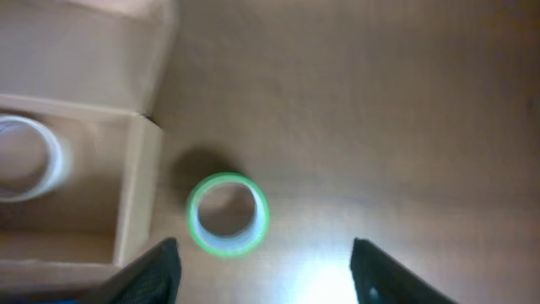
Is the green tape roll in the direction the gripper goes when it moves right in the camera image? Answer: no
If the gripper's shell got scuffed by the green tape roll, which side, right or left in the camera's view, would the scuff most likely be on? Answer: left
